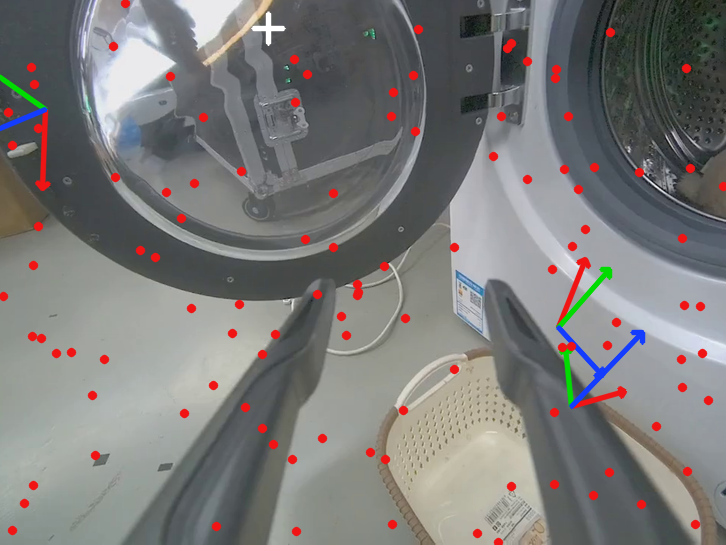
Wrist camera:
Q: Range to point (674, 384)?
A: Approximately 35.2cm
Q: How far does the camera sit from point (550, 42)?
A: Approximately 34.3cm
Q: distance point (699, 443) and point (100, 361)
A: Approximately 103.2cm
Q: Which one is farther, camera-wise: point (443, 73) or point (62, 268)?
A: Point (62, 268)
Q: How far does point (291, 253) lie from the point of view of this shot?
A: Approximately 43.4cm
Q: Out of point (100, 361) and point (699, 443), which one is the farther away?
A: Point (100, 361)
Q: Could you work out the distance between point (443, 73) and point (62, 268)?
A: Approximately 132.2cm
